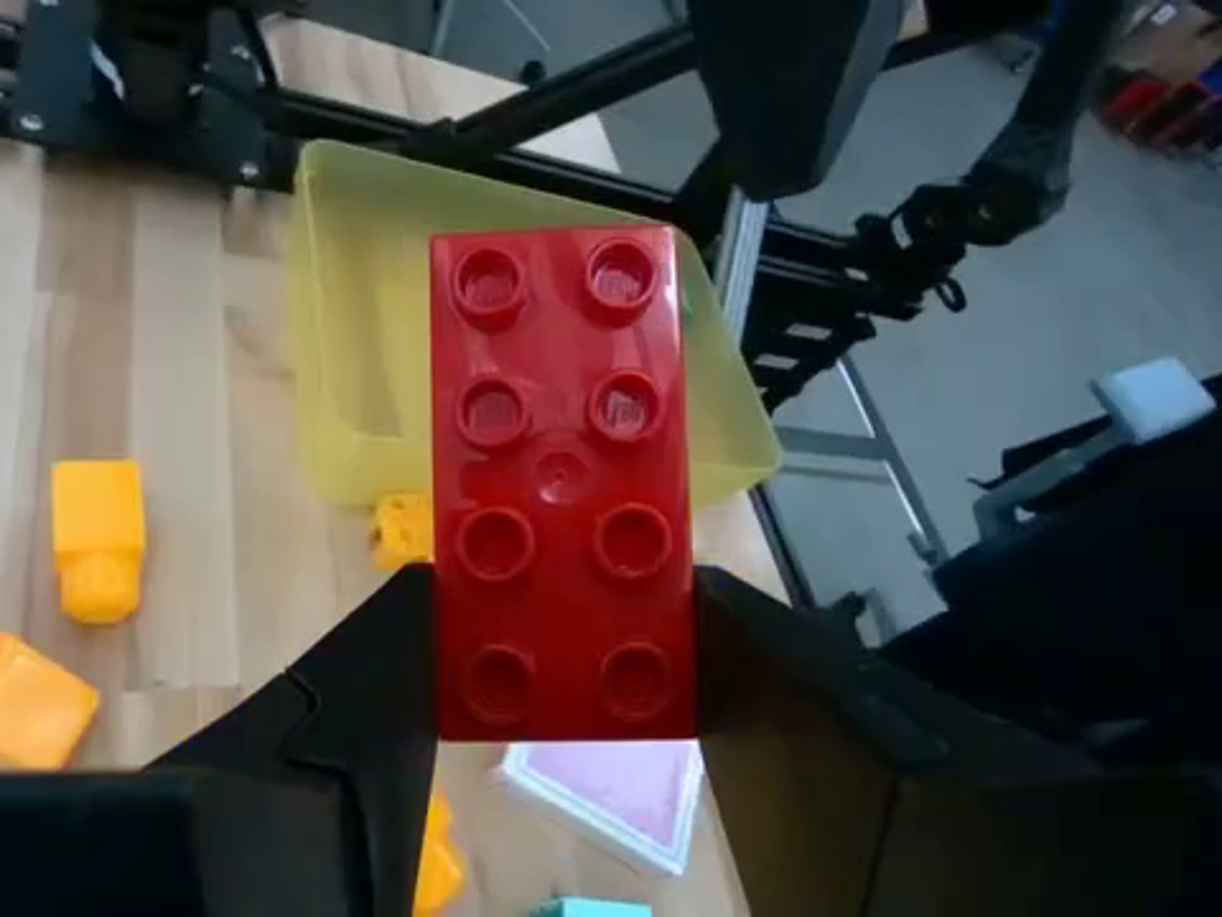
* **the red block near <558, 396> width, estimated:** 3.1 cm.
* **camera-nearest of the red block near <558, 396> and the yellow tray:** The red block.
* **distance camera to the pink-white card:** 35.7 cm.
